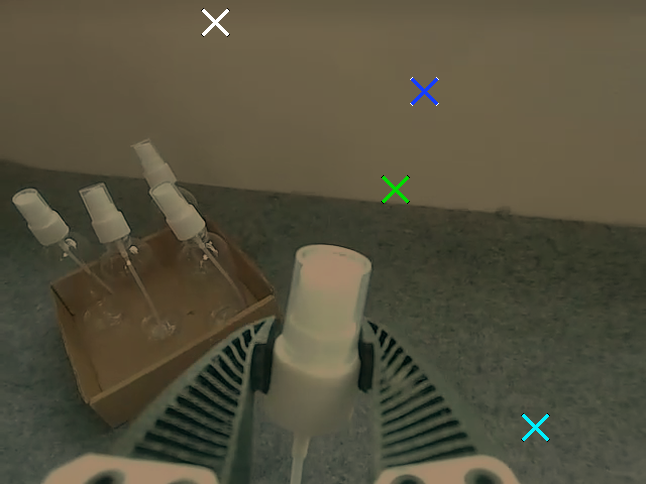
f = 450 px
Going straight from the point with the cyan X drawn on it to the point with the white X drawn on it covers 0.43 metres.
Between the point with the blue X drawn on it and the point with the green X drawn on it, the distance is 0.11 metres.
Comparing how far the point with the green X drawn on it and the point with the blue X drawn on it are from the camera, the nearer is the point with the blue X drawn on it.
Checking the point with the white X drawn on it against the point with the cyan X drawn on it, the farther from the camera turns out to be the point with the white X drawn on it.
